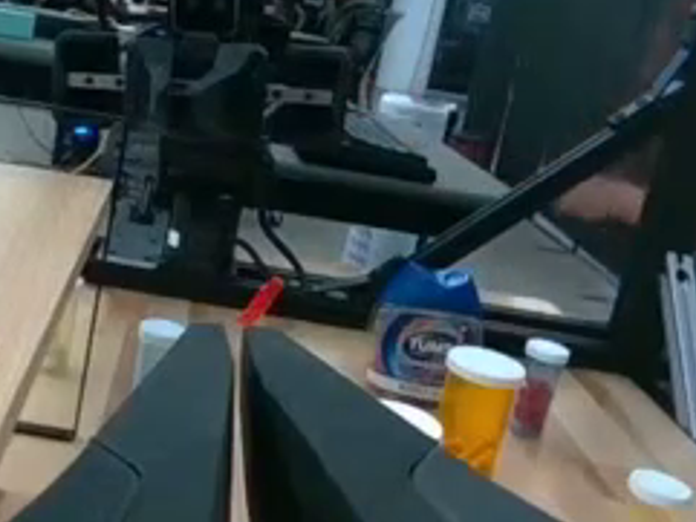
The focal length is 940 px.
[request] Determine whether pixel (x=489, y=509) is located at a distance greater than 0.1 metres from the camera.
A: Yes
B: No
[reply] B
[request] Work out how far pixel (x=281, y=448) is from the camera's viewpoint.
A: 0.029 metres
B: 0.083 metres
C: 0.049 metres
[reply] B
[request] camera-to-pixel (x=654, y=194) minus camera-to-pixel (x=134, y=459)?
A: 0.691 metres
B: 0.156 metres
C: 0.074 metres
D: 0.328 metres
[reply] A
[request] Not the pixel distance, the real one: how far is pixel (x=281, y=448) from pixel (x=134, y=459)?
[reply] 0.017 metres
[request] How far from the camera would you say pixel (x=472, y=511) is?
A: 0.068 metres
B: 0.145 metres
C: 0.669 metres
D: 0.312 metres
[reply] A
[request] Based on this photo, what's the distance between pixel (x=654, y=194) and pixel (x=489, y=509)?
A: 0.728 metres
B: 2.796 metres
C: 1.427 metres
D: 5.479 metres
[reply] A
